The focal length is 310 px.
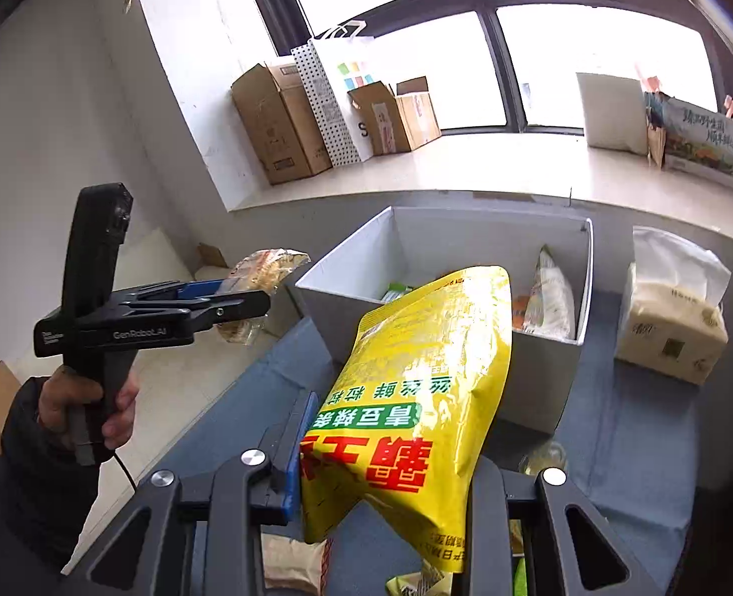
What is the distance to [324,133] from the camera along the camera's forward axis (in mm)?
791

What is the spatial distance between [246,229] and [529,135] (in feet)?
2.80

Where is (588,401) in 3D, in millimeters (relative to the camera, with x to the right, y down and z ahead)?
(219, 96, 231)

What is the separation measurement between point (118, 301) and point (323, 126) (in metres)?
0.79

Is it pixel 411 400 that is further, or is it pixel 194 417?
pixel 194 417

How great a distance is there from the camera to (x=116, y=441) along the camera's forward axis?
15.9 centimetres

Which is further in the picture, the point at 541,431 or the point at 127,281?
the point at 127,281

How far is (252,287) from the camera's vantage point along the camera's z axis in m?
0.21

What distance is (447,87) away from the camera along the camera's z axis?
78.5 centimetres

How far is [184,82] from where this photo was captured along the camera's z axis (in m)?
0.65

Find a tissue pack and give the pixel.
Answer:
[671,319]

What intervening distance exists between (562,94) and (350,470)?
3.196 ft

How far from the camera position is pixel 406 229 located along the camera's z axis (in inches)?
17.63

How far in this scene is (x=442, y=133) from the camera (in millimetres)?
873

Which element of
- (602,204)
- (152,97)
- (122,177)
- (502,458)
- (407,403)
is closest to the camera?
(407,403)

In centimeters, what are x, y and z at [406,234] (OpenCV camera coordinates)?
(6.0, -9.6, 45.3)

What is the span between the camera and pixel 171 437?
693 mm

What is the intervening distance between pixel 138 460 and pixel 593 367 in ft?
3.54

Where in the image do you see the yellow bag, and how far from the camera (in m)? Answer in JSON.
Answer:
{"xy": [411, 404], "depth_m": 0.075}
